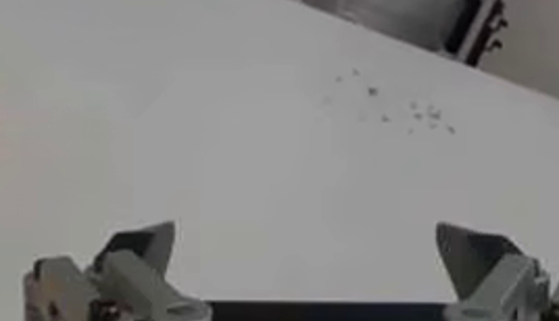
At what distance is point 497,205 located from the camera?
1.565 feet

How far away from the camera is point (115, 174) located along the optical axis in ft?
1.178

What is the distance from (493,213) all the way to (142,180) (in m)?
0.241

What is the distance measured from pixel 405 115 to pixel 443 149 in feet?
0.144

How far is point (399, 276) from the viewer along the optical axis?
0.375 meters

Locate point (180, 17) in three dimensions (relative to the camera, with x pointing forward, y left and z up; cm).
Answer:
(54.7, 8.1, 11.7)

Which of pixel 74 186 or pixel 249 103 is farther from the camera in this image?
pixel 249 103

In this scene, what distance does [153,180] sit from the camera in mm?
365

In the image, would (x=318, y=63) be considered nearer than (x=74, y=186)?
No

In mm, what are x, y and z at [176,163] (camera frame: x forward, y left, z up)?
(385, 58, -1)

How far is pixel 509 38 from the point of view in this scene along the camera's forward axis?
79.87 inches

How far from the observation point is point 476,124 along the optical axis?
585 mm

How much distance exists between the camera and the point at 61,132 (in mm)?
371

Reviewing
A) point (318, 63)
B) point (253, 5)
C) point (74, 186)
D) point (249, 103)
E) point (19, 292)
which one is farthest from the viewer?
point (253, 5)

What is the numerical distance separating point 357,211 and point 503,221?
0.374 feet

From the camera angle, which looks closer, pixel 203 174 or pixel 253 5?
pixel 203 174

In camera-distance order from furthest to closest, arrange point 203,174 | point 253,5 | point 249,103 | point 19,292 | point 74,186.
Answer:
point 253,5
point 249,103
point 203,174
point 74,186
point 19,292

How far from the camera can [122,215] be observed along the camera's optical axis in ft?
1.100

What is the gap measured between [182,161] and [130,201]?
0.050 metres

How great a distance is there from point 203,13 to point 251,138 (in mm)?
182

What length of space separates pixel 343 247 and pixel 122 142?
0.135 m

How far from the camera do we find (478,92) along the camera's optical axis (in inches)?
25.54

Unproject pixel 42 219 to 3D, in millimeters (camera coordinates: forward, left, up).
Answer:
(314, 107, -26)
